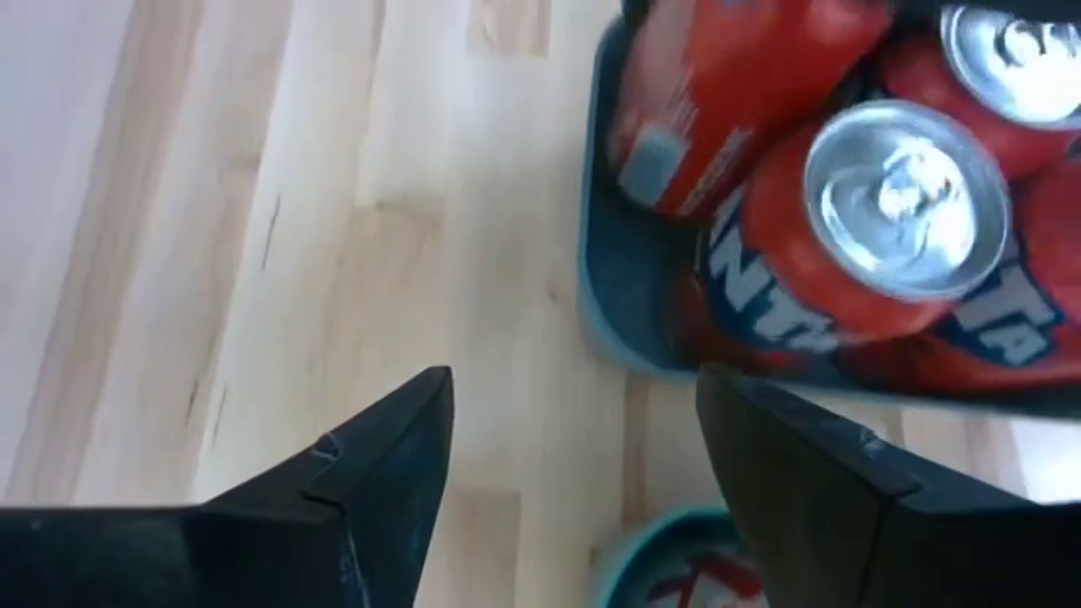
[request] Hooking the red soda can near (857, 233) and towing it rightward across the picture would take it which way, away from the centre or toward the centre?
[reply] away from the centre
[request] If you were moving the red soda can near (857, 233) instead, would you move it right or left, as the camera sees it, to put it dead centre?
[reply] left
